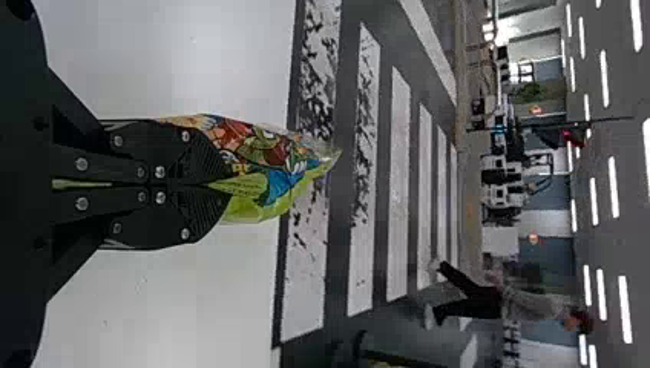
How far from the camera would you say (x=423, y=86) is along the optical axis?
14.019 feet

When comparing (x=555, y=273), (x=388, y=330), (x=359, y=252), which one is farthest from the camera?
(x=555, y=273)

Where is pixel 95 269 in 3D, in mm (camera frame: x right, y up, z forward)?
(-223, -82, 314)

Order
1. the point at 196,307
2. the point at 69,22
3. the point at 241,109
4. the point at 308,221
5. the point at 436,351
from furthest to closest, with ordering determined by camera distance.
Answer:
the point at 436,351 > the point at 308,221 > the point at 241,109 > the point at 196,307 > the point at 69,22

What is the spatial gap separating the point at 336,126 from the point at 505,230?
691.5 centimetres

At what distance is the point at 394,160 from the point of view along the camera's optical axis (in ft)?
10.58

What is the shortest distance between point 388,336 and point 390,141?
5.771 ft

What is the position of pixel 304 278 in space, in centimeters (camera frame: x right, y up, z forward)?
(-14.7, -54.2, 188.3)

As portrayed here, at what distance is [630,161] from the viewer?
5.64 meters

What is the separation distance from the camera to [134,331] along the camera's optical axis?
0.34 meters

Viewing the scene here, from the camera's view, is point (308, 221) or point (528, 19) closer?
point (308, 221)

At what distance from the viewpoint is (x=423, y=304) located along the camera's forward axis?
3.92 meters

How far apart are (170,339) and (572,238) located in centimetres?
1433.6

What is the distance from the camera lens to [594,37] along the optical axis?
793.3 cm

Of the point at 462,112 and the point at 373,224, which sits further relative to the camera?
the point at 462,112

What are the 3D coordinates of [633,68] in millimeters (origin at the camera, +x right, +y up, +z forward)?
(4915, 1853, 5355)

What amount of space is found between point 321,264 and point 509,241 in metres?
7.14

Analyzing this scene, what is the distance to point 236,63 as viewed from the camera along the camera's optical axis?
479 mm

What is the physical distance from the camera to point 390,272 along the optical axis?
3.01 m

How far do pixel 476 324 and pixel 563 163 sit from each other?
317.31 inches

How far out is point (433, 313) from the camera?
427.2 cm

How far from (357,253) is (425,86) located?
108.93 inches
